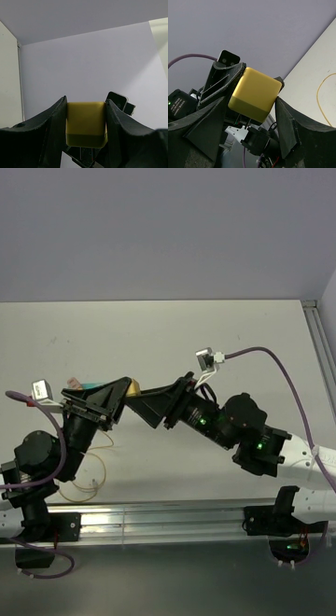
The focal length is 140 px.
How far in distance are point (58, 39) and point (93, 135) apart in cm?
88.7

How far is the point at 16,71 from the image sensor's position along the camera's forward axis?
0.776 meters

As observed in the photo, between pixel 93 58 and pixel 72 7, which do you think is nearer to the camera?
pixel 72 7

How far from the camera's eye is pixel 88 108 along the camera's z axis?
136 mm

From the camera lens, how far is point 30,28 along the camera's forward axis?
2.625 feet

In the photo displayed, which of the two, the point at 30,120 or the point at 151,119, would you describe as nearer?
the point at 30,120

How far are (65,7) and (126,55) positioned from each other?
450 millimetres

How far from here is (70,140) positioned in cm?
13.7

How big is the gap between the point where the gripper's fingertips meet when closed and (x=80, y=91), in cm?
67.0

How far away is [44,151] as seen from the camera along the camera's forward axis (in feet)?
0.256

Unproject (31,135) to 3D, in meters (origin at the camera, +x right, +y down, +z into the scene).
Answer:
(-0.023, 0.023, 0.062)

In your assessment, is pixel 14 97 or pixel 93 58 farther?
pixel 93 58

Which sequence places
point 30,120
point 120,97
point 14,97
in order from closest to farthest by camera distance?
point 30,120, point 120,97, point 14,97

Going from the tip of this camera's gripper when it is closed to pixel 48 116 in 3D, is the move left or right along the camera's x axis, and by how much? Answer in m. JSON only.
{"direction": "left", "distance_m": 0.028}

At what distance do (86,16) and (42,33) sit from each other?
0.946 feet

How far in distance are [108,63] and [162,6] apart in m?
0.473

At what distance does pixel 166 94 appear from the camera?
77.4 centimetres

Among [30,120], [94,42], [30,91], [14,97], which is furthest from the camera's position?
[94,42]

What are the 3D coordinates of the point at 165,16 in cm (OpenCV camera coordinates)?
(55.5, -46.3, 89.4)

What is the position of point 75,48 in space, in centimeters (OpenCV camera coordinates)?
(-5.5, -23.1, 89.7)

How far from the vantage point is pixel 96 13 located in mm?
774

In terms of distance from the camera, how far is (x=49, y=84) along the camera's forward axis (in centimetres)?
84.4

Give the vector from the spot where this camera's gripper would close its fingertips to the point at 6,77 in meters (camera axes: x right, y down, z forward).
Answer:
(-0.366, -0.050, 0.509)

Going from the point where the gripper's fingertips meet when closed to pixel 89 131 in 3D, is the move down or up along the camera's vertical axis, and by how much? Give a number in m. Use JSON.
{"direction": "down", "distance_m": 0.028}

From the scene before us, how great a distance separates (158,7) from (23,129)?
1012 millimetres

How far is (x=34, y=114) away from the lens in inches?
31.57

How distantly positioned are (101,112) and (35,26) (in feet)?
2.649
